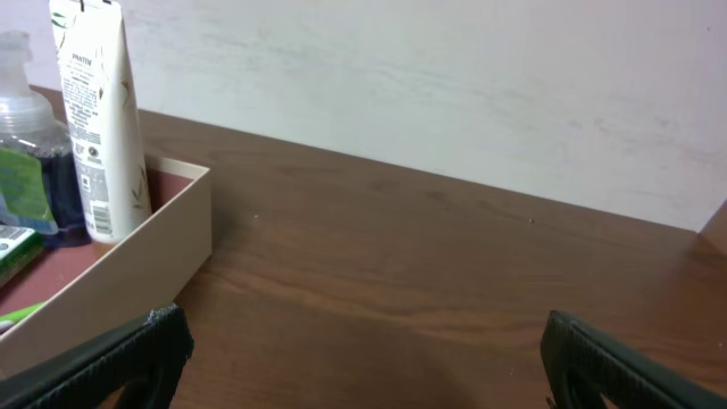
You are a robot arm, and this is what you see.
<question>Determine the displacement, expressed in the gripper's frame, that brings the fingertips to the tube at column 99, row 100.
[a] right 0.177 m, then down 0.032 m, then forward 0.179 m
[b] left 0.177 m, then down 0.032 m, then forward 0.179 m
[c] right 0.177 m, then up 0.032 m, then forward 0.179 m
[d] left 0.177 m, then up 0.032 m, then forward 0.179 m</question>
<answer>d</answer>
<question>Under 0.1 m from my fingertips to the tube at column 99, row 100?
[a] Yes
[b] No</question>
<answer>b</answer>
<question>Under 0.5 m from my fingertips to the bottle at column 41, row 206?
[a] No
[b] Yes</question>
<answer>b</answer>
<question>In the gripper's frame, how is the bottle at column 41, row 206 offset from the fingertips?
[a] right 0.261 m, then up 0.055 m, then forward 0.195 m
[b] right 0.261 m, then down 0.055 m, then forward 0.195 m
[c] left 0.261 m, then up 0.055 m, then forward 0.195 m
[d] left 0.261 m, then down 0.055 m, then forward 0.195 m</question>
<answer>d</answer>
